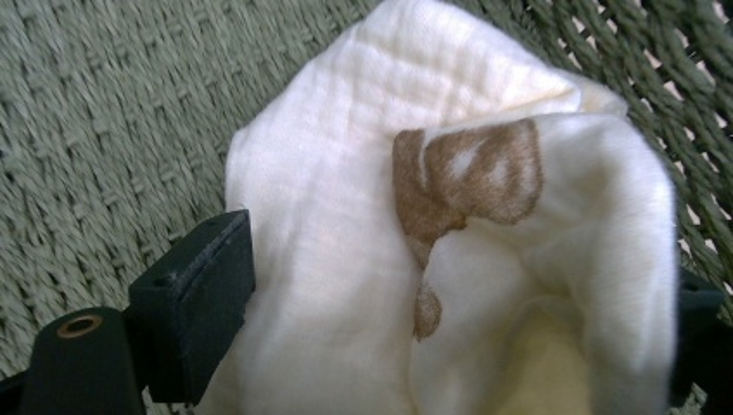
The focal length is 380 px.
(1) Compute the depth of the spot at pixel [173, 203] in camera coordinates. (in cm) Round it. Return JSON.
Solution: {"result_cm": 14}
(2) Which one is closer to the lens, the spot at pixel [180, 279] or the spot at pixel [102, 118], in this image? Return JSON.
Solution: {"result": "spot at pixel [180, 279]"}
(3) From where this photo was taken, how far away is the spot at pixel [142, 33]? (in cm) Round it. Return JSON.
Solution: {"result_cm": 15}
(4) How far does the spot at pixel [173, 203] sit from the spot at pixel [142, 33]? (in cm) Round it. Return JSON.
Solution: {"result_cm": 7}
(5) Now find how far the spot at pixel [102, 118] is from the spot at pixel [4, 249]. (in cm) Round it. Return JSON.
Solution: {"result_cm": 6}
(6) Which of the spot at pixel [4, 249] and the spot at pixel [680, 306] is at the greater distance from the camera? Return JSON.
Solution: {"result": "spot at pixel [4, 249]"}
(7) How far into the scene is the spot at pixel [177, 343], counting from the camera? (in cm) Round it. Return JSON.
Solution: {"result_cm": 7}
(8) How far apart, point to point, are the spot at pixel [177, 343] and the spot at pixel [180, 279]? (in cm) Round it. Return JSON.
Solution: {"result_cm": 1}
